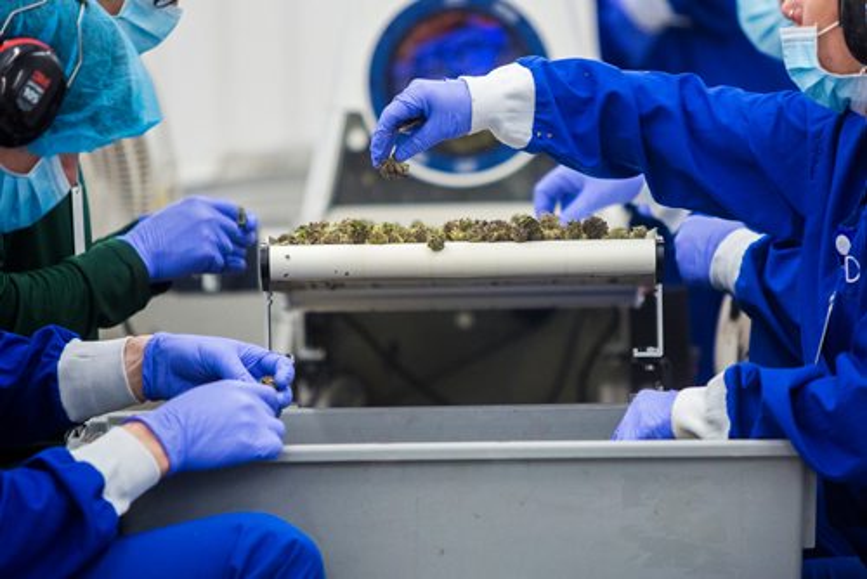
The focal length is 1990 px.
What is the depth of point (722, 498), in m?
2.173
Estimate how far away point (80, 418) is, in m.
2.467
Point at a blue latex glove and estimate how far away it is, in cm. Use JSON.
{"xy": [219, 425], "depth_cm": 216.9}
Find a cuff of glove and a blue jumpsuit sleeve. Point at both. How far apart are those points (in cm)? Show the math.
Cuff of glove: pixel (120, 467), depth ≈ 212.9 cm
Blue jumpsuit sleeve: pixel (685, 141), depth ≈ 255.4 cm
Difference across the image ≈ 76.1 cm
Depth difference = 255.4 − 212.9 = 42.5 cm
Straight-line distance = √(difference across the image² + depth difference²) = √(76.1² + 42.5²) = 87.2 cm
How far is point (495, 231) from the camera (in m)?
2.696
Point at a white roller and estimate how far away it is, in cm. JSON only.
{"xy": [463, 260], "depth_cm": 267.2}
